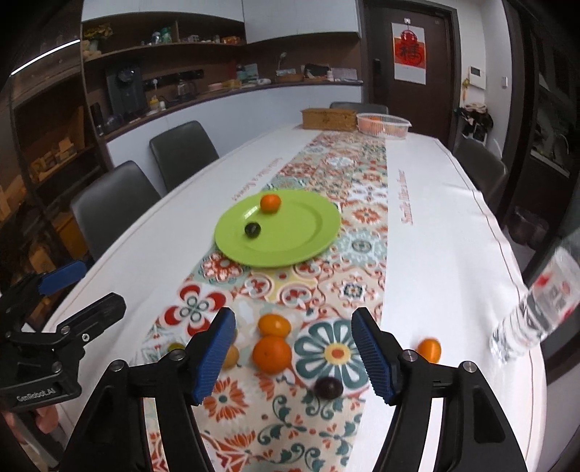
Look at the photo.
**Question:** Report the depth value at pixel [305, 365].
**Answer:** 8.5 inches

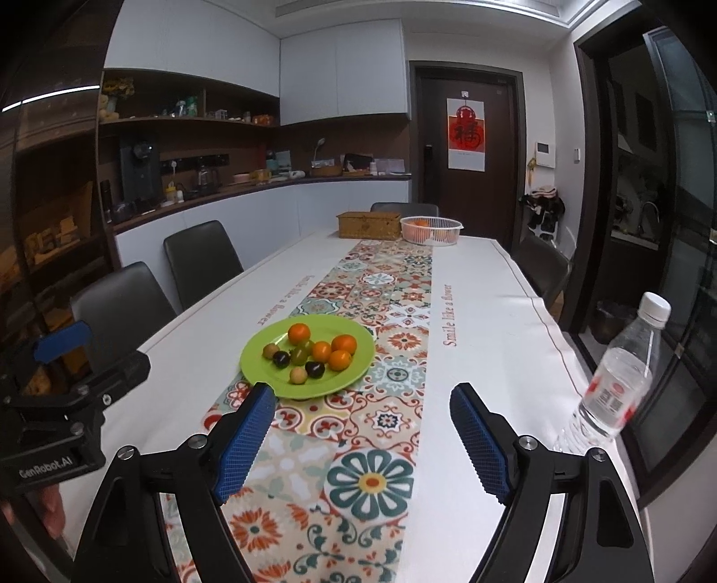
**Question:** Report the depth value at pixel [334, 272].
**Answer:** 31.1 inches

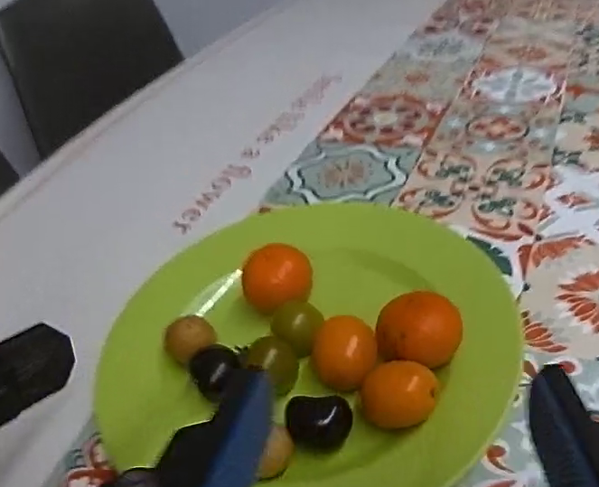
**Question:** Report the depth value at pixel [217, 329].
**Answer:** 12.1 inches

